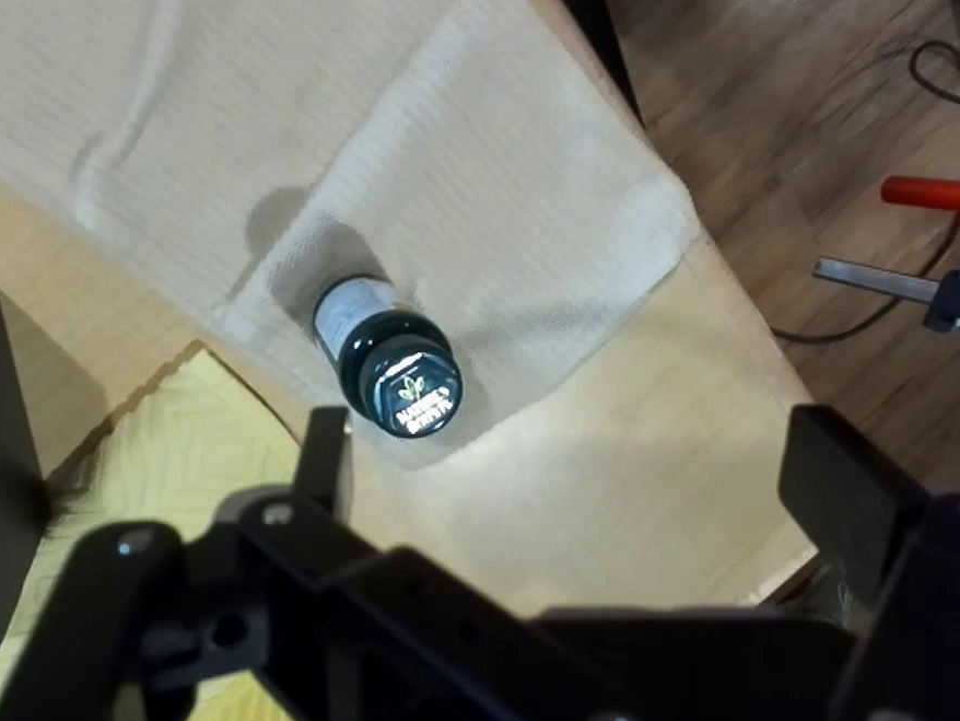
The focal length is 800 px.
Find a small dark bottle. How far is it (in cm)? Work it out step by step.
Pixel: (386, 348)
Edge pixels: (339, 381), (439, 331)
Apparent size = √((439 - 339)² + (381 - 331)²) = 112 px
Actual size ≈ 4.6 cm
Depth = focal length × actual size / apparent size = 800 × 4.6 / 112 = 32.9 cm
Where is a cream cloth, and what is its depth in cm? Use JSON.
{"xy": [293, 126], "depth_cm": 37.0}
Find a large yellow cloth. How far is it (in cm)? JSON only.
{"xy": [201, 443], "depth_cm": 40.3}
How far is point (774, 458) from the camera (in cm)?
51.3
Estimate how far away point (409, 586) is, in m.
0.092
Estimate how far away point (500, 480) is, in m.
0.468
